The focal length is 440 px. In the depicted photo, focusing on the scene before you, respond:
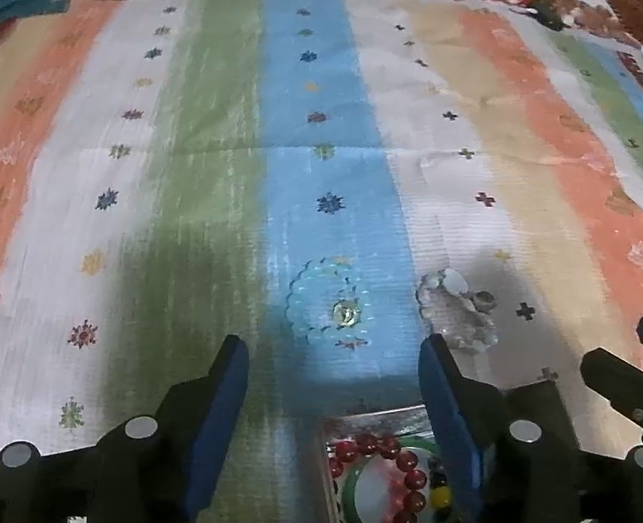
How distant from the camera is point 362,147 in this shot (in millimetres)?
402

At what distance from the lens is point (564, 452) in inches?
2.68

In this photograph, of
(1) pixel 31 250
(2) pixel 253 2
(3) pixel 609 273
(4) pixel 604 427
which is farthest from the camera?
(2) pixel 253 2

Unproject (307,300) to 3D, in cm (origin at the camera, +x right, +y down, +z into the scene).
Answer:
(-1.0, 2.8, 31.0)

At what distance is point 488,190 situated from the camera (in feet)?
1.274

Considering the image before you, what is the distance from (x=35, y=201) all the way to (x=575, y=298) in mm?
477

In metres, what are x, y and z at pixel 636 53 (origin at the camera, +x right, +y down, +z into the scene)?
(0.713, -0.462, 0.718)

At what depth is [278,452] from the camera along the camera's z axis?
245 mm

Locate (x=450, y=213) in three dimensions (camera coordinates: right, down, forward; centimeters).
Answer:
(11.2, -4.1, 36.6)

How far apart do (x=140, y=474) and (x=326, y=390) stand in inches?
8.63

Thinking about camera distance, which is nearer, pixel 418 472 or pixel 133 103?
pixel 418 472

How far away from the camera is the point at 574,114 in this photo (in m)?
0.502

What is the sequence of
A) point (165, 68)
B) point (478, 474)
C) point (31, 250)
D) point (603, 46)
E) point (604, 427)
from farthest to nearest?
point (603, 46)
point (165, 68)
point (31, 250)
point (604, 427)
point (478, 474)

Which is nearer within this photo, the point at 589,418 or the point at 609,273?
the point at 589,418

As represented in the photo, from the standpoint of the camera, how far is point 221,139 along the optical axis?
0.388 m

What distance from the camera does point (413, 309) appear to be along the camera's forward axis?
12.50 inches

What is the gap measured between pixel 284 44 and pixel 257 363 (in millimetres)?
397

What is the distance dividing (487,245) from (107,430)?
321mm

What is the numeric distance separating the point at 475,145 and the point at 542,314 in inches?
7.62

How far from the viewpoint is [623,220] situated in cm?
40.0

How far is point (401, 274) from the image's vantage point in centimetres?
33.2

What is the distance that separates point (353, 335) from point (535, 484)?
0.787ft

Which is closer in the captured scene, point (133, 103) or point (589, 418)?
point (589, 418)
